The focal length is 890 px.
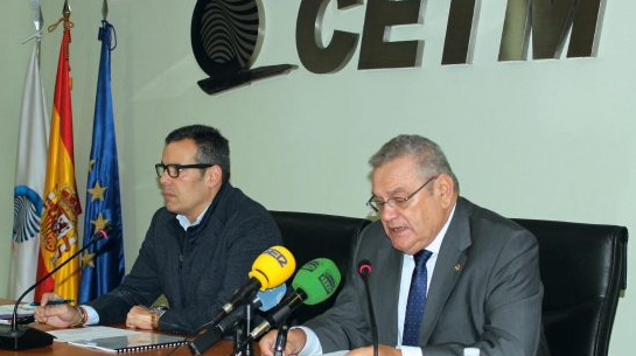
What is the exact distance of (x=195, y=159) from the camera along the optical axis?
323cm

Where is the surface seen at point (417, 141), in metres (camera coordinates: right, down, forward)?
(0.27, -0.10, 2.42)

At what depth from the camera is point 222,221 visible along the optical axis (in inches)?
126

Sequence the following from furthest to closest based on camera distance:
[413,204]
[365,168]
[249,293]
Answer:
[365,168] → [413,204] → [249,293]

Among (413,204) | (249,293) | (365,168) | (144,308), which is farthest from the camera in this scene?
(365,168)

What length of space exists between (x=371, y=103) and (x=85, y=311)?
1.50 meters

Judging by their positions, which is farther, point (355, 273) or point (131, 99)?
point (131, 99)

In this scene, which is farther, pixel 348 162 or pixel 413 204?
pixel 348 162

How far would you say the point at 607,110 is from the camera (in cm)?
313

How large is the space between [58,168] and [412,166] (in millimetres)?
2864

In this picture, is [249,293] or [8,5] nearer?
[249,293]

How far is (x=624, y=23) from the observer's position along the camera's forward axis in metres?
3.10

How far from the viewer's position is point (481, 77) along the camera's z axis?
343cm

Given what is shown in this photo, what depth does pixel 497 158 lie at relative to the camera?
11.1 feet

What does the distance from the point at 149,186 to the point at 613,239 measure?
282 cm

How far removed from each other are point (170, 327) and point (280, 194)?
1387 mm

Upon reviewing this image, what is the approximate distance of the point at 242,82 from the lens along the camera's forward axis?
421 centimetres

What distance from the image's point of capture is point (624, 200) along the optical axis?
3.08m

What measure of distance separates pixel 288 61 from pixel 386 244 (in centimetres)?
162

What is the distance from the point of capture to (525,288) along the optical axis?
2.29m

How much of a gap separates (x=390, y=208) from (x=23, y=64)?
3.41 metres

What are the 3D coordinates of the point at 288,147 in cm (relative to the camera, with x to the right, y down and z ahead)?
(-13, -14, 408)

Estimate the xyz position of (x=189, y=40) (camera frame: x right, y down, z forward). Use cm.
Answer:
(-65, -70, 448)
